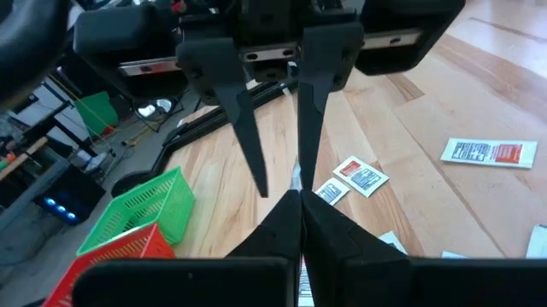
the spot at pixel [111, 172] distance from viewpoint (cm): 383.4
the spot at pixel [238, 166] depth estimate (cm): 44.9
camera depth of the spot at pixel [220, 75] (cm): 14.0
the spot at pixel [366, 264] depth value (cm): 5.0
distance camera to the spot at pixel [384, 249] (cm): 6.1
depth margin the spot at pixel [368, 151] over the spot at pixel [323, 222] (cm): 24.2
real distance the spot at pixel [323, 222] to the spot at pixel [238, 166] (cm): 37.9
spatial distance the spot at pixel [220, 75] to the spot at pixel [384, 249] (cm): 11.3
